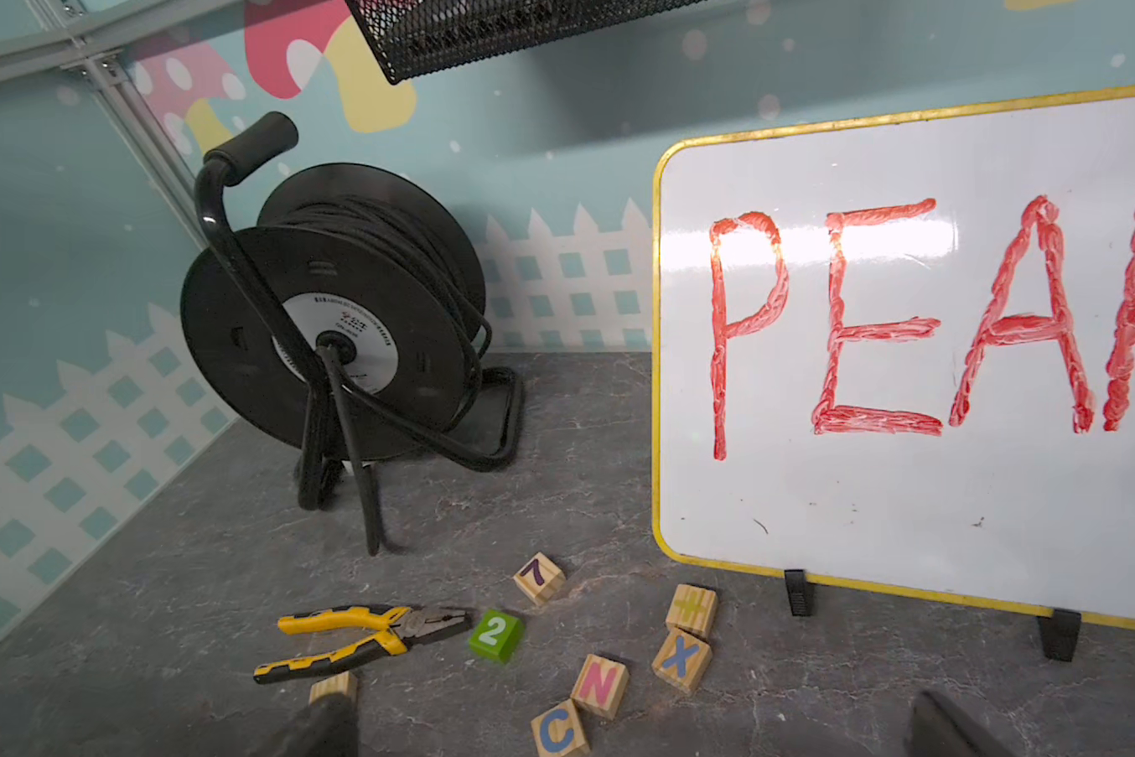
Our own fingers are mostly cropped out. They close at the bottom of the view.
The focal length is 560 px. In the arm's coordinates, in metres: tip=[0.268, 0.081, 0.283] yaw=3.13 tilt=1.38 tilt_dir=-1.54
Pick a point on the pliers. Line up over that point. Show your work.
Pliers: at (396, 626)
Spot straight below the gripper: below the image
Gap right in the image ≈ -0.252 m
Gap up in the image ≈ 0.217 m
Image right, in the arm's axes = (cos(yaw), sin(yaw)) = (cos(3.13), sin(3.13)) = (-1.000, 0.012)
Image up, in the arm's axes = (-sin(yaw), cos(yaw)) = (-0.012, -1.000)
Move = gap right · image right + gap up · image up = -0.252 · (-1.000, 0.012) + 0.217 · (-0.012, -1.000) = (0.249, -0.220) m
New position = tip + move = (0.268, 0.081) + (0.249, -0.220) = (0.517, -0.139) m
Distance to move = √(0.249² + (-0.220)²) = 0.332 m
Lined up already (within 0.02 m)? 0.332 ≥ 0.02, so no
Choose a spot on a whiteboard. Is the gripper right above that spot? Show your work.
Whiteboard: at (1011, 510)
Spot straight below the gripper: below the image
Gap right in the image ≈ 0.193 m
Gap up in the image ≈ 0.199 m
Image right, in the arm's axes = (cos(yaw), sin(yaw)) = (cos(3.13), sin(3.13)) = (-1.000, 0.012)
Image up, in the arm's axes = (-sin(yaw), cos(yaw)) = (-0.012, -1.000)
Move = gap right · image right + gap up · image up = 0.193 · (-1.000, 0.012) + 0.199 · (-0.012, -1.000) = (-0.195, -0.197) m
New position = tip + move = (0.268, 0.081) + (-0.195, -0.197) = (0.073, -0.116) m
Distance to move = √((-0.195)² + (-0.197)²) = 0.277 m
Lined up (within 0.02 m)? 0.277 ≥ 0.02, so no
